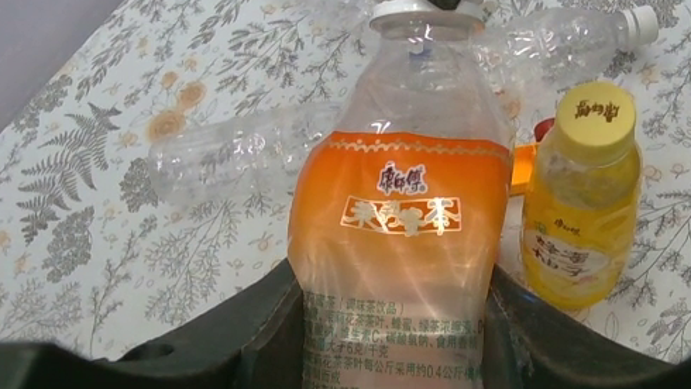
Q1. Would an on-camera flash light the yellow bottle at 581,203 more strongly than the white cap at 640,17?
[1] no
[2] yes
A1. [2]

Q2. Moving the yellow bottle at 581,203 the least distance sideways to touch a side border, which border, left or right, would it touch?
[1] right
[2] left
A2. [1]

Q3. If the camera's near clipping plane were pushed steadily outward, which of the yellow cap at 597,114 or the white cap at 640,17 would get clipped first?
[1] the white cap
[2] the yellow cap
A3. [2]

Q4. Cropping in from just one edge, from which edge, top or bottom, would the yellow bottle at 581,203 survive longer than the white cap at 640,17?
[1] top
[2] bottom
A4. [1]

